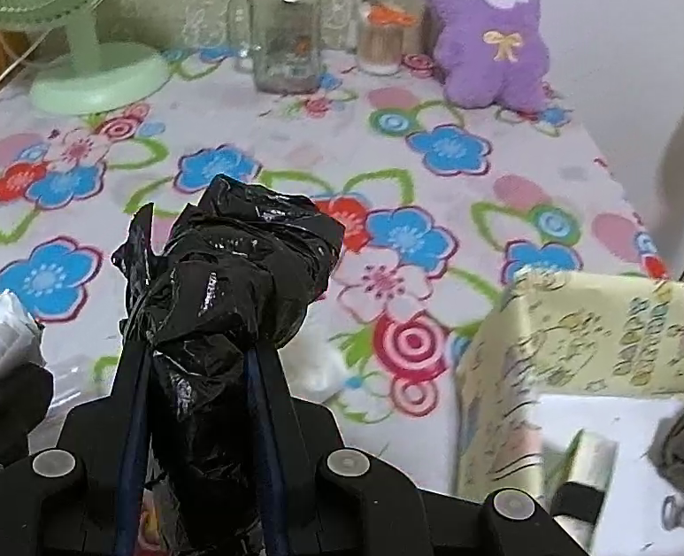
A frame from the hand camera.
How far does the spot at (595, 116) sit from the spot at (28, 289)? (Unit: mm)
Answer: About 772 millimetres.
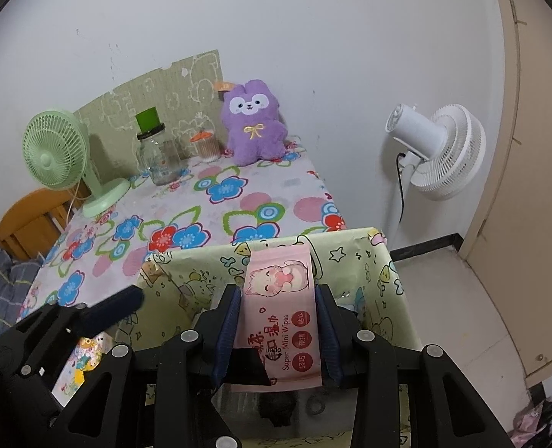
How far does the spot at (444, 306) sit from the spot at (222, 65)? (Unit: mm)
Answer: About 1263 millimetres.
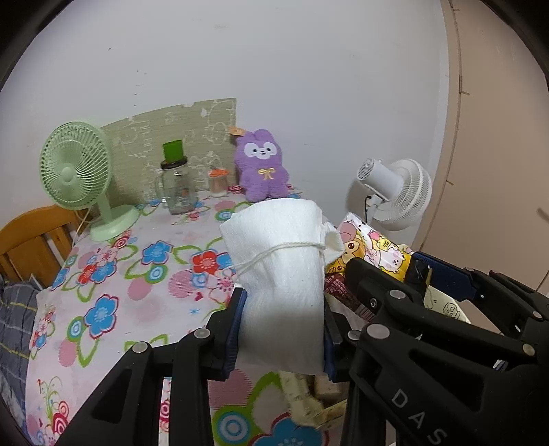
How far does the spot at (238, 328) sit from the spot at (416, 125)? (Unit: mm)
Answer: About 1099 millimetres.
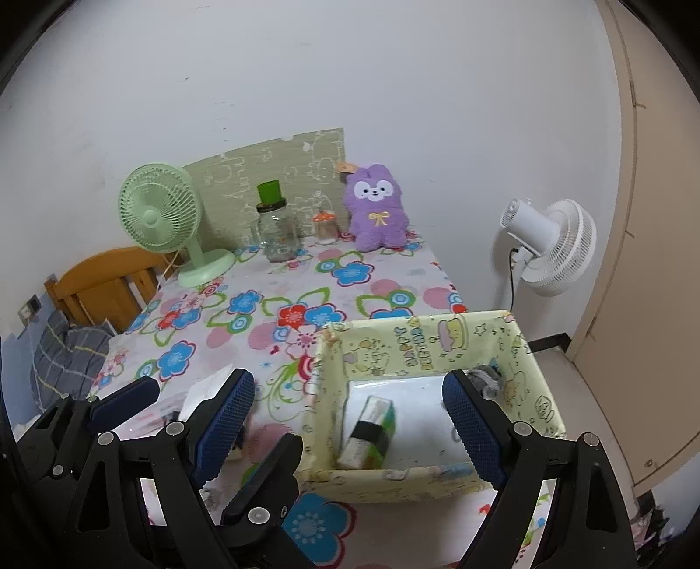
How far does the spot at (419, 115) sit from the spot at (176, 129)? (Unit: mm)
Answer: About 653 millimetres.
